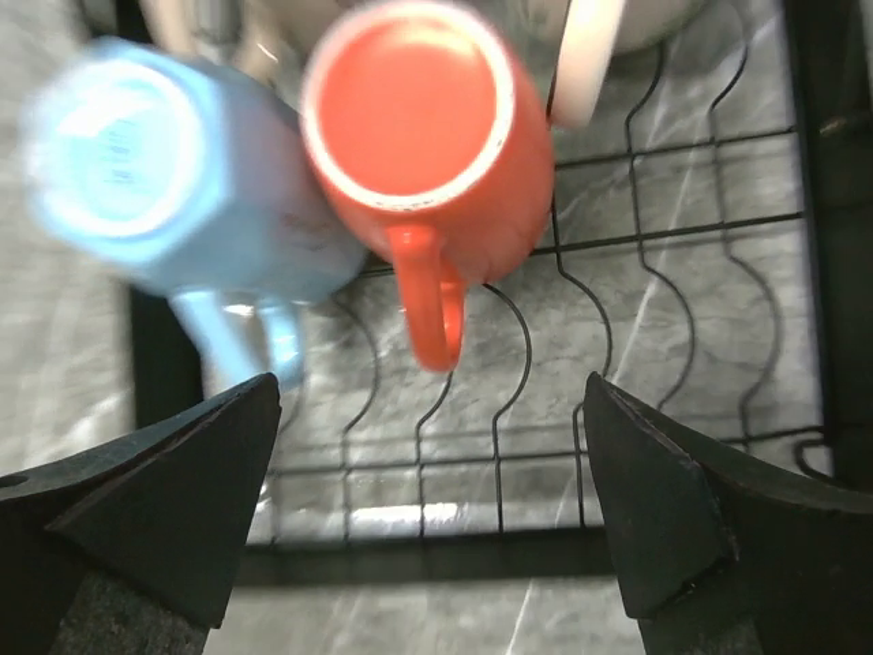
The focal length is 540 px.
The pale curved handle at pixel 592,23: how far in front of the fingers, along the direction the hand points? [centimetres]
8.3 cm

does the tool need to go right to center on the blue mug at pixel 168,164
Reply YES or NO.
NO

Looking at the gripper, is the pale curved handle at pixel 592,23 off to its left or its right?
Right

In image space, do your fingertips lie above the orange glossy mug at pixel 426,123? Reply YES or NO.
NO

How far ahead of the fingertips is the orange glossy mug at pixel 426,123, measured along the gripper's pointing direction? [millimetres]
49 mm

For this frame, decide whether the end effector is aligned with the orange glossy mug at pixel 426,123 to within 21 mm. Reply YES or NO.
NO

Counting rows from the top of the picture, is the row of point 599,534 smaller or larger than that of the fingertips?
Larger

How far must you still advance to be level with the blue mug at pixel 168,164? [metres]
0.043 m

